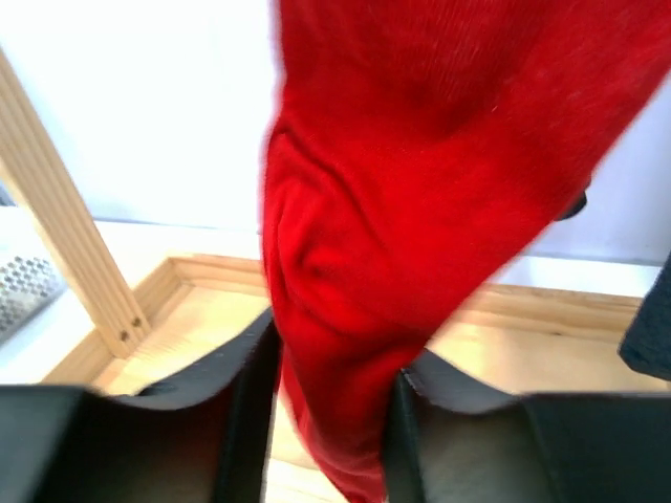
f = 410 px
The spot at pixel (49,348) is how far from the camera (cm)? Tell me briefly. The spot at pixel (49,348) appears at a camera distance of 48.5 cm.
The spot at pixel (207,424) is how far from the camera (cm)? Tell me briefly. The spot at pixel (207,424) appears at a camera distance of 5.6 cm.
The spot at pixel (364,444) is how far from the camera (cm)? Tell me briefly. The spot at pixel (364,444) appears at a camera distance of 11.8 cm.
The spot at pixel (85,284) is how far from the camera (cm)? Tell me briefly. The spot at pixel (85,284) appears at a camera distance of 39.2 cm.
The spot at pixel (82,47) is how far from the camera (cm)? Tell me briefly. The spot at pixel (82,47) appears at a camera distance of 57.9 cm.
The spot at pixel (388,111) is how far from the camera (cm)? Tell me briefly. The spot at pixel (388,111) appears at a camera distance of 8.7 cm.
